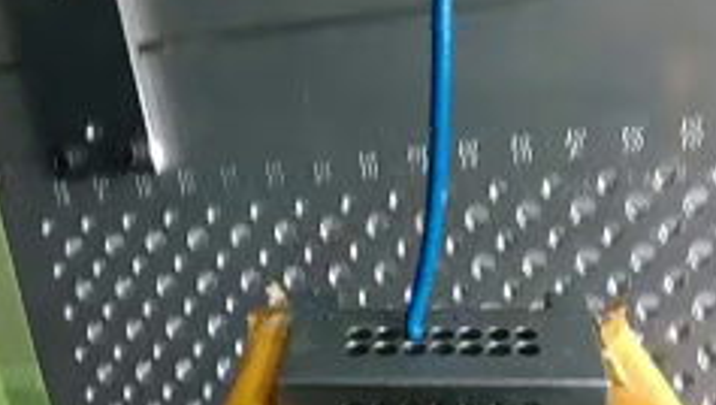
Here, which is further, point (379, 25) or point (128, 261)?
point (128, 261)

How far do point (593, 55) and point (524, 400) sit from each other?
0.225 m

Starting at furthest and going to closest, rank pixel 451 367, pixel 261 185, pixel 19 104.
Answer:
1. pixel 19 104
2. pixel 261 185
3. pixel 451 367

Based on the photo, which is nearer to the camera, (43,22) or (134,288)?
(43,22)

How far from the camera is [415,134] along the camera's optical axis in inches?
13.43

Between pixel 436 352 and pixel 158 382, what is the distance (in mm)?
314

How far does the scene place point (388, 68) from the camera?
338 mm

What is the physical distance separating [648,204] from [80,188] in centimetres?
23.4

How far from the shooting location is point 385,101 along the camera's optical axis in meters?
0.341

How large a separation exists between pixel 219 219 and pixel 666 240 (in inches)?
6.99

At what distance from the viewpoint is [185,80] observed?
366mm

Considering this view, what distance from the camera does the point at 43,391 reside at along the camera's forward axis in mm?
433

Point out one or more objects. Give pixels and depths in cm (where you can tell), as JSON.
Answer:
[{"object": "blue cable", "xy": [436, 110]}, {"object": "grey perforated connector", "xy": [445, 379], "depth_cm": 11.1}]

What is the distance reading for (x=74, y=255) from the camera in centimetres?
40.7

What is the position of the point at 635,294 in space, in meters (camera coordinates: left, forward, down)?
(-0.103, 0.329, 0.034)

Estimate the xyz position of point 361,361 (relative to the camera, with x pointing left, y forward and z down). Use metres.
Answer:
(0.000, 0.116, 0.020)

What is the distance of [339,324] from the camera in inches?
4.92

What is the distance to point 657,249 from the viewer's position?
0.322m
